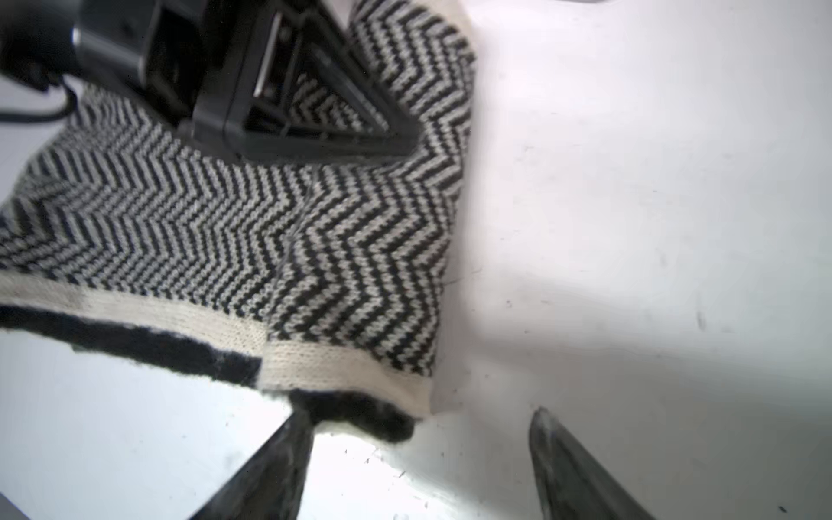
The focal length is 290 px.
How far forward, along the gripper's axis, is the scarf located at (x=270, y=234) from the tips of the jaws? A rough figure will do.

0.10 m forward.

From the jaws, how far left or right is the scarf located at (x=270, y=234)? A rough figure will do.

Maybe 0.09 m left.

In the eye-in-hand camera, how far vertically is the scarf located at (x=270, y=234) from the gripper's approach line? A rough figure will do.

Moving 0.02 m up aligns it.

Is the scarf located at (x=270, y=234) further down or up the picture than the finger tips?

In the picture, the scarf located at (x=270, y=234) appears further up.

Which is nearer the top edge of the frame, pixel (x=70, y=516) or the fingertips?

The fingertips are nearer the top of the frame than pixel (x=70, y=516).

